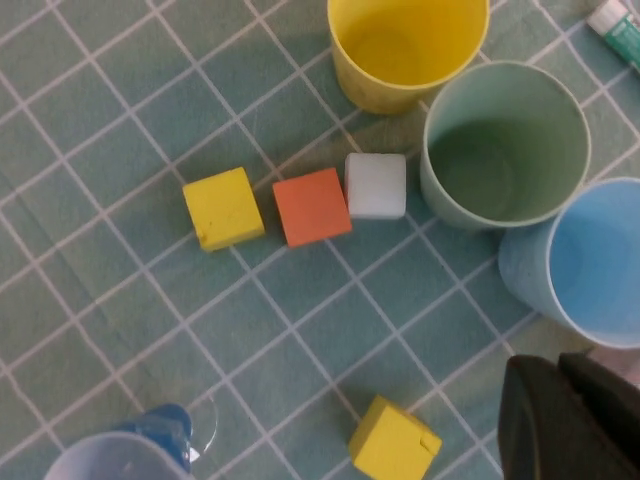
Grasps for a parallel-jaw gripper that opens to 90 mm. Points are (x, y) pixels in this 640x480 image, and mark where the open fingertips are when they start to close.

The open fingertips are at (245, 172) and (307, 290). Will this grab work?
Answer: No

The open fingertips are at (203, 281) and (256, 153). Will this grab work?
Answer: Yes

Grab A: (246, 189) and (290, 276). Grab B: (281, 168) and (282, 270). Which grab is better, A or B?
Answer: B

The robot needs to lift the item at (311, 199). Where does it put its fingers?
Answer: [[288, 162], [331, 269]]

